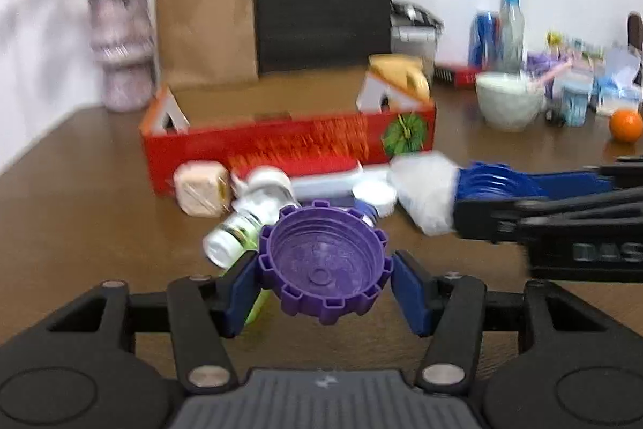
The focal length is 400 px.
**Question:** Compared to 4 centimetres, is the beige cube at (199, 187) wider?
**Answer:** yes

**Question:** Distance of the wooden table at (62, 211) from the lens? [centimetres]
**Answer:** 36.5 centimetres.

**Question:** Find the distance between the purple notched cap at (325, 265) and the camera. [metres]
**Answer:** It's roughly 0.152 metres from the lens.

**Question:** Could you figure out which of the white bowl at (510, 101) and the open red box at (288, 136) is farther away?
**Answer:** The white bowl is farther.

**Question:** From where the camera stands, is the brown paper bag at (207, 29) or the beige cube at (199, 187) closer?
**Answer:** Pretty sure it's the beige cube.

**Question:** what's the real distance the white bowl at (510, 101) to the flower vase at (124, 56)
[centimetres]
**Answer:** The distance is about 67.3 centimetres.

